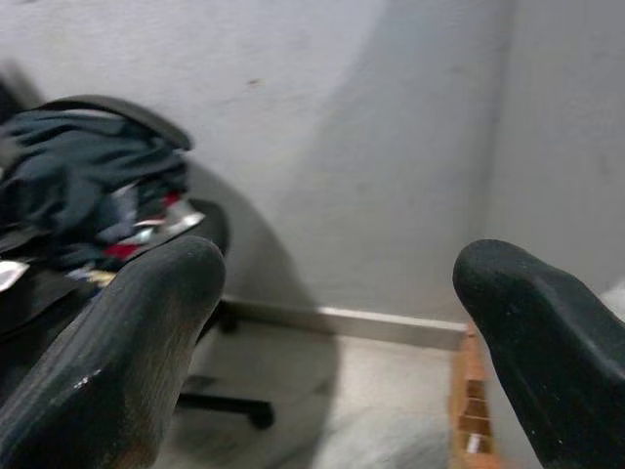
Question: Which is nearer to the camera, would you say: point (116, 300) or point (276, 409)?
Answer: That would be point (116, 300).

Question: Compute the depth of point (312, 297) in camera coordinates.
Answer: That's 0.969 meters.

Question: Is point (66, 168) nearer than 0.7 meters to the camera or not?
Answer: yes

Question: Depth reading at point (506, 317)?
Answer: 0.081 meters or so.

Question: farther from camera: point (335, 325) than point (114, 138)?
Answer: yes

Question: How far does point (335, 325) sit from point (506, 317)?
Answer: Around 0.935 meters.

Question: What's the length of the vector from point (66, 168) to point (116, 300)?
Answer: About 0.603 meters apart.

